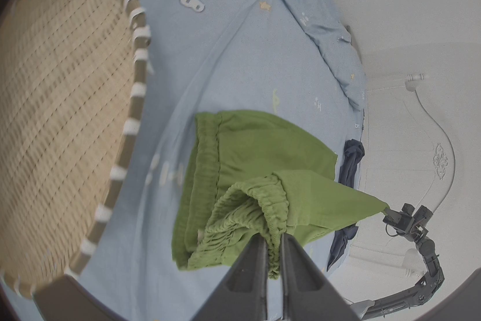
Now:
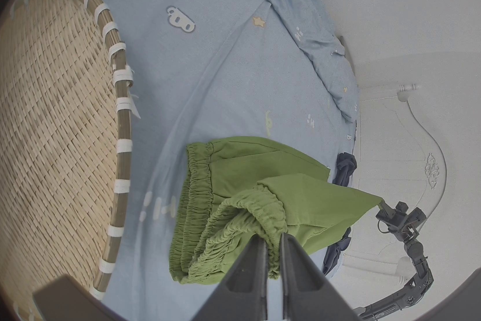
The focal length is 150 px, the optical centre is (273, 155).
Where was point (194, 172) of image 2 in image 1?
[202, 139]
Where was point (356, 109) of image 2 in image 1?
[364, 97]
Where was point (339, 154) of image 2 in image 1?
[347, 141]
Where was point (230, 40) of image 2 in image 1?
[237, 20]
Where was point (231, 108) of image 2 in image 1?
[240, 82]
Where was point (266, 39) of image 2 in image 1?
[272, 22]
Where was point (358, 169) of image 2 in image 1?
[365, 157]
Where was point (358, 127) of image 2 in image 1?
[366, 116]
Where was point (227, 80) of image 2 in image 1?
[235, 56]
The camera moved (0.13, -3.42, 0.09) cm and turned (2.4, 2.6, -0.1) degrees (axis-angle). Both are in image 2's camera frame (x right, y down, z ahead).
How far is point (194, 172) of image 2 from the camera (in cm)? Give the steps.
Same point in image 1: (202, 139)
Lens distortion: too large to triangulate
Depth ~ 16.9 cm
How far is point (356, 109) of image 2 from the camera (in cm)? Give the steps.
Same point in image 1: (364, 97)
Lens distortion: too large to triangulate
Depth ~ 83.9 cm
